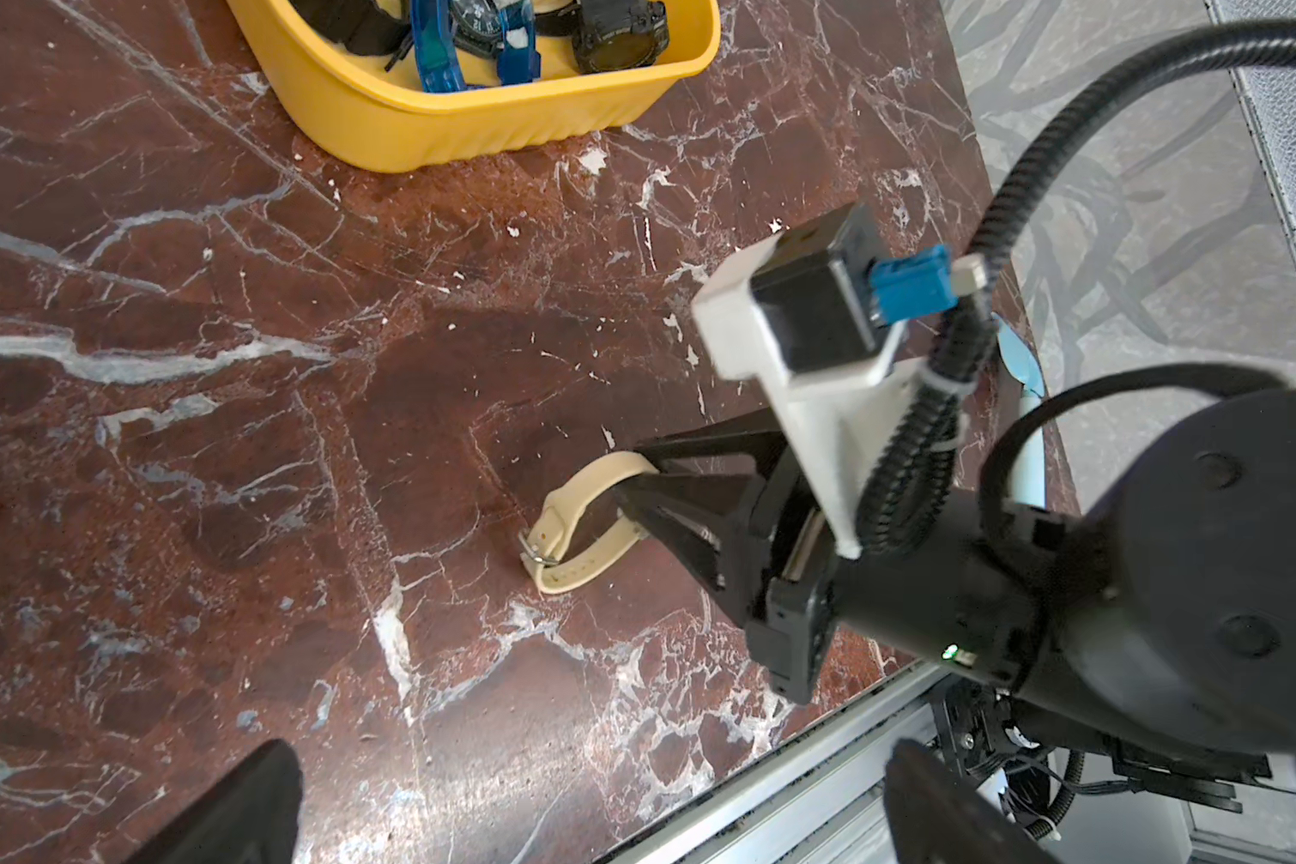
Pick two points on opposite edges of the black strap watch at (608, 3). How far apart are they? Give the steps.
Real span ≈ 4.6 cm
Edge pixels: (578, 3), (663, 3)
Span in pixels = 663 − 578 = 85 px
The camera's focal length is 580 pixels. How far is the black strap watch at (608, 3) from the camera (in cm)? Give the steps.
Depth = focal length × real span / span in pixels = 580 × 4.6 / 85 = 31.4 cm
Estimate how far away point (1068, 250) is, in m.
0.655
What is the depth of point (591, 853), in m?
0.262
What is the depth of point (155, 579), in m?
0.199
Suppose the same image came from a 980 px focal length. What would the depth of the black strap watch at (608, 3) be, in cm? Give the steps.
Depth = focal length × real span / span in pixels = 980 × 4.6 / 85 = 53.0 cm
